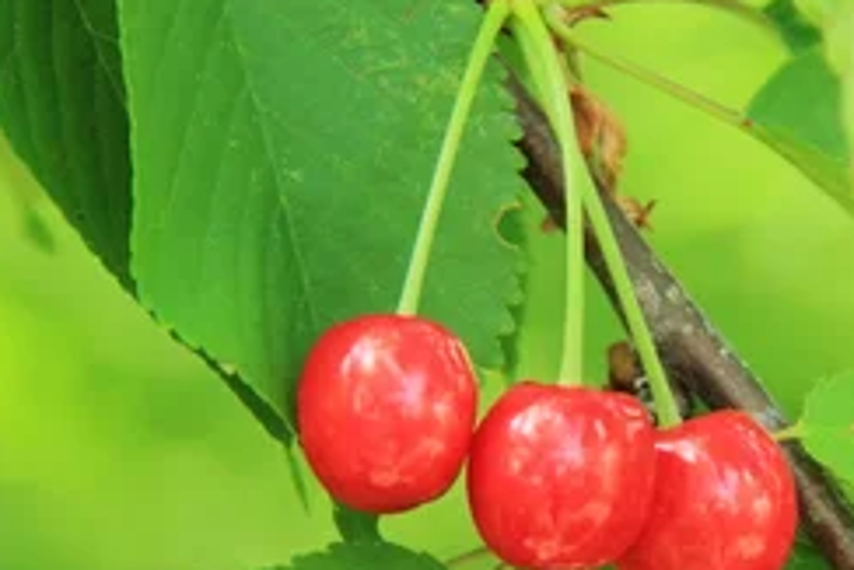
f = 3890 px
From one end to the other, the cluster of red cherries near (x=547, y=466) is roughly 5.1 cm.
